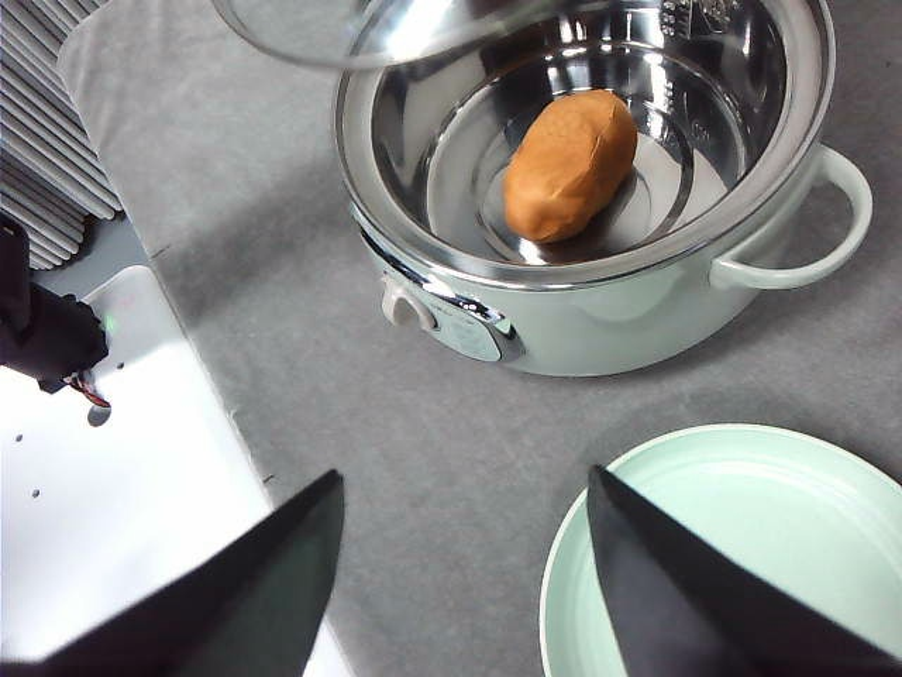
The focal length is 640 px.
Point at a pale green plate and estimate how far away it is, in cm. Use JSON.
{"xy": [784, 501], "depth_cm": 33.4}
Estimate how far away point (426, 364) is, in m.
0.421
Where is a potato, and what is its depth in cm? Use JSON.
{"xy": [571, 162], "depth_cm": 32.9}
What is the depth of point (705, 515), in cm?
34.2
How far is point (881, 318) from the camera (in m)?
0.362
